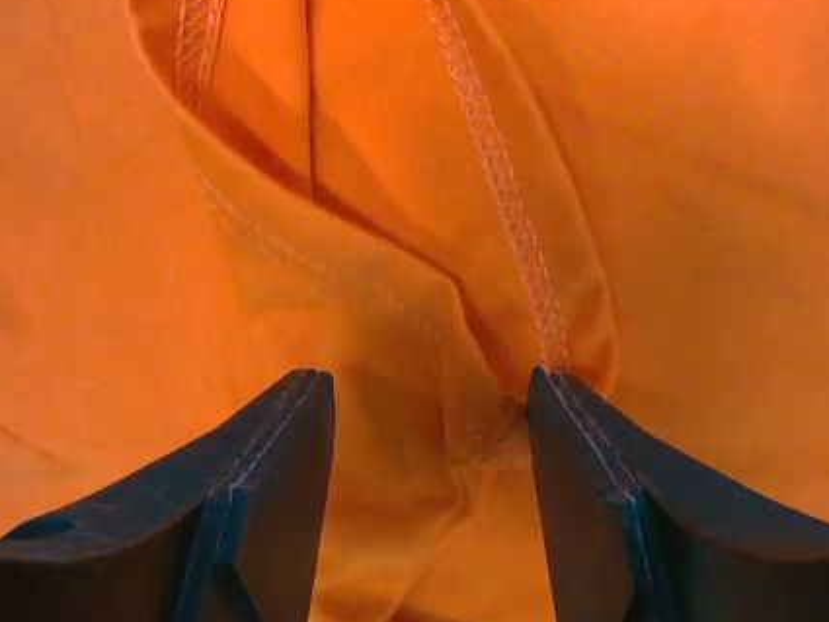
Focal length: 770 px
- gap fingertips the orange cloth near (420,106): 2.2 in
